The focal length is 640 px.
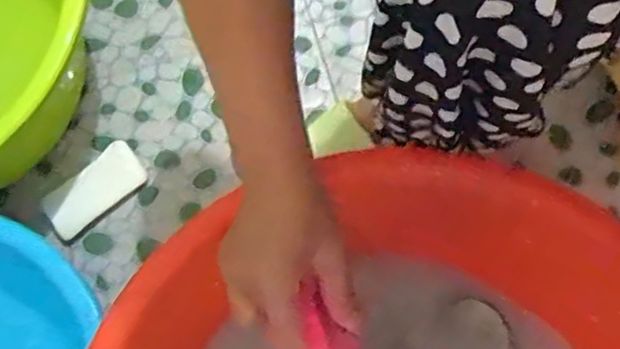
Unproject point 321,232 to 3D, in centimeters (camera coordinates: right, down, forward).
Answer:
(0.7, 3.8, 42.0)

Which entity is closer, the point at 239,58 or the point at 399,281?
the point at 239,58

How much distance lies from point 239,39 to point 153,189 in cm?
28.1

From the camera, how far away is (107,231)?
0.63m

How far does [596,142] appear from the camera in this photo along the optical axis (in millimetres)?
657

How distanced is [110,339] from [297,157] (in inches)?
7.15

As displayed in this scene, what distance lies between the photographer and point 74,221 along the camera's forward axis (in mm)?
628

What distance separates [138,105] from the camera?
68.2cm

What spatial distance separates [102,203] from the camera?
636 mm

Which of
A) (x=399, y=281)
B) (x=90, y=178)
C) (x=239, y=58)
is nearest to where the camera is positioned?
(x=239, y=58)

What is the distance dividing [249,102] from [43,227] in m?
0.31

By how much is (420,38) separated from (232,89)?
0.535ft

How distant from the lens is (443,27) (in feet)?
0.88

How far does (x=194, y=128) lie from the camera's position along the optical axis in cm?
67.1

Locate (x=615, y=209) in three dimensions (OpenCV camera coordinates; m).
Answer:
(0.299, 0.034, 0.653)

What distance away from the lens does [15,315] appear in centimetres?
59.4

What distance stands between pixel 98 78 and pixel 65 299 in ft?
0.78

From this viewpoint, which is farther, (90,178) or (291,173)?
(90,178)

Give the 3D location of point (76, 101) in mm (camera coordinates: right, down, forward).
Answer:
(-251, -78, 675)

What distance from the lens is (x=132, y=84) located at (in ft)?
2.26

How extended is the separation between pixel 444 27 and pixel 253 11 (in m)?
0.17

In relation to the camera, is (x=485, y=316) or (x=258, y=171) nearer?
(x=258, y=171)

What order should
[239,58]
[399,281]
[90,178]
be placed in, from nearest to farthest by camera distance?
[239,58]
[399,281]
[90,178]
